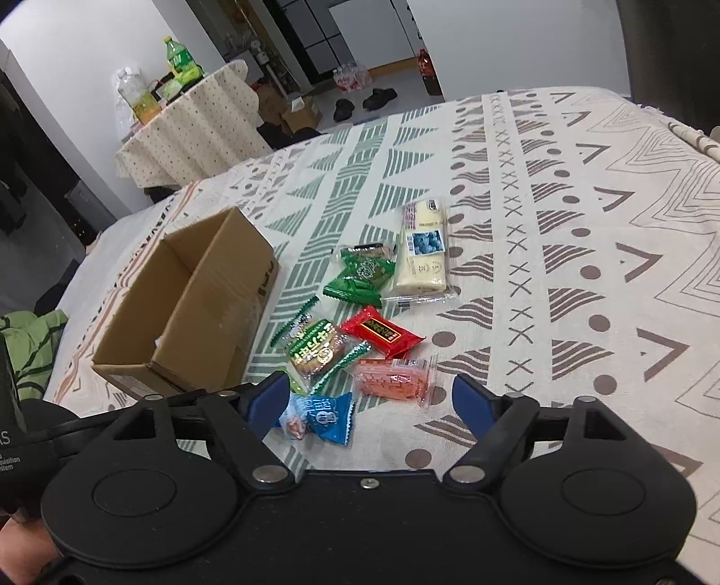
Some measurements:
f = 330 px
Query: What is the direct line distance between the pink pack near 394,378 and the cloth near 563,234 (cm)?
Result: 19.0 cm
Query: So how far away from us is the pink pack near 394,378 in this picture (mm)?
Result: 223 mm
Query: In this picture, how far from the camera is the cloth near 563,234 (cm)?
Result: 25.5 cm
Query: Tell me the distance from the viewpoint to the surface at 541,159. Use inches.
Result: 12.7 in
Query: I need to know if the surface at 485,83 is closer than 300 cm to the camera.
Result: Yes
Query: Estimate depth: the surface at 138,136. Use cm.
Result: 76.6 cm
